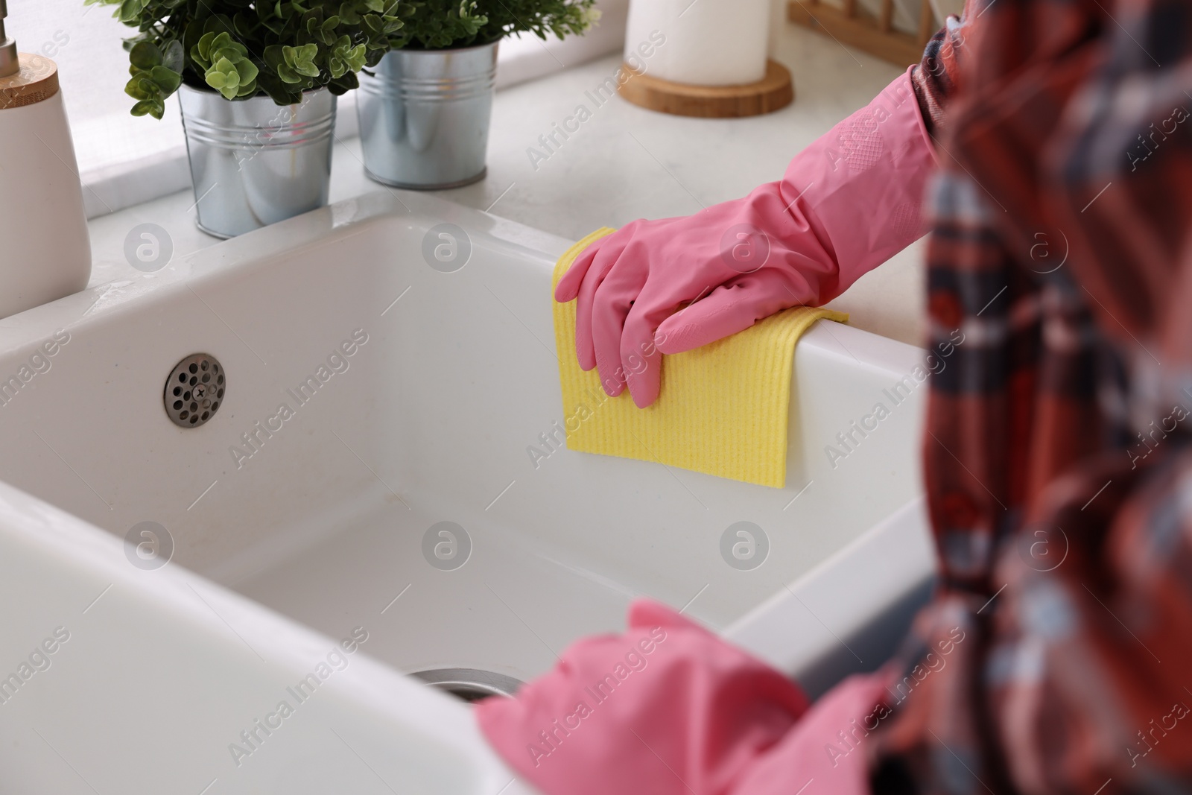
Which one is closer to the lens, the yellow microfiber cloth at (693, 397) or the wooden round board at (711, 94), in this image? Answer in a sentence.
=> Between the yellow microfiber cloth at (693, 397) and the wooden round board at (711, 94), the lens is nearest to the yellow microfiber cloth.
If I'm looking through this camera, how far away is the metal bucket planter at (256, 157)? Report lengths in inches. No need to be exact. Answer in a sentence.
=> The z-distance from the camera to the metal bucket planter at (256, 157) is 49 in.
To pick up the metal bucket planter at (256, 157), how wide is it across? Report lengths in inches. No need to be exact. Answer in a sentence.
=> The width across the metal bucket planter at (256, 157) works out to 4 in.
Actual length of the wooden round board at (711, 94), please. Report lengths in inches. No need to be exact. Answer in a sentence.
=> Taking its longest dimension, the wooden round board at (711, 94) measures about 6 in.
